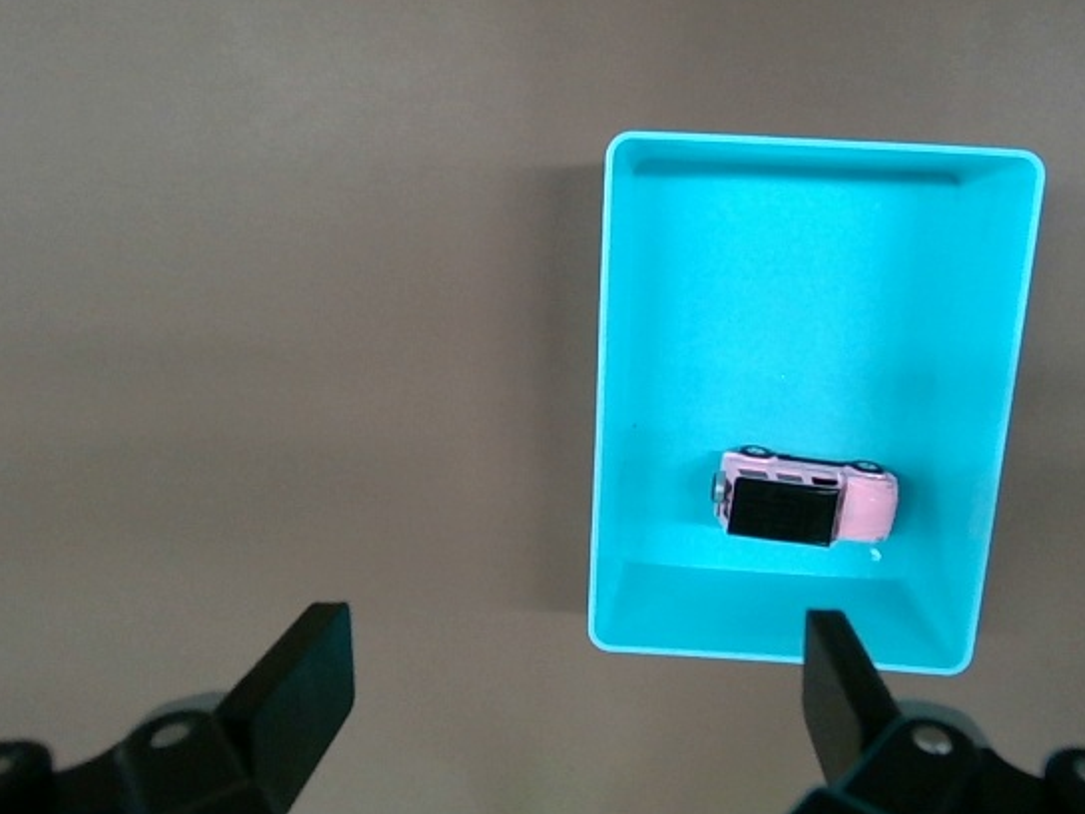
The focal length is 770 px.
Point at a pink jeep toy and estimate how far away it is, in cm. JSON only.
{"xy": [770, 495], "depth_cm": 51.6}
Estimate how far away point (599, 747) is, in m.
0.616
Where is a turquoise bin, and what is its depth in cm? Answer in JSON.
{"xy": [814, 296], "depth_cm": 53.9}
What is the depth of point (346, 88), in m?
0.533
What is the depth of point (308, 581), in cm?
60.5
